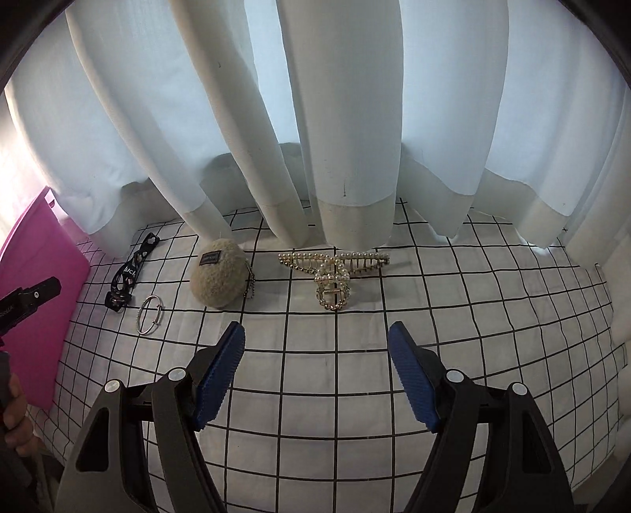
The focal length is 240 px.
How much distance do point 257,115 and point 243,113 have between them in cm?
1.2

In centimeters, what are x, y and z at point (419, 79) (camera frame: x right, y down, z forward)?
(10.0, -18.4, 16.8)

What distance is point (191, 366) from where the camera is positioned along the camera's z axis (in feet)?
0.25

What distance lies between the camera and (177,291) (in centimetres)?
26.0

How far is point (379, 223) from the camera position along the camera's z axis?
0.768 feet

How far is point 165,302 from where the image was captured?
0.25m

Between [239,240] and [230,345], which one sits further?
[239,240]

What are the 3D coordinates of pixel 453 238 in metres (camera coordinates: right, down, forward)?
(0.169, -0.038, 0.264)

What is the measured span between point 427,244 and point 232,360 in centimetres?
24.6

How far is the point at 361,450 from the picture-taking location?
15.3 cm

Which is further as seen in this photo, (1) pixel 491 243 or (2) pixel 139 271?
(2) pixel 139 271

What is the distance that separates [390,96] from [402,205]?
18.0 cm

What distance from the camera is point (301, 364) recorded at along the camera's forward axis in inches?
7.93

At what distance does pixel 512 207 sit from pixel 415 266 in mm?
185

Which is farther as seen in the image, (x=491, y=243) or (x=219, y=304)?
(x=491, y=243)

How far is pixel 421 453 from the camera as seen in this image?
0.14m

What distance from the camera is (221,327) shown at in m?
0.23

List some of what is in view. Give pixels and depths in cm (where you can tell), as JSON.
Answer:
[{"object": "lanyard", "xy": [130, 272], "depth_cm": 26.6}, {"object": "pouch", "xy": [221, 276], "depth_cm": 21.7}, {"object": "bangle", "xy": [149, 315]}]
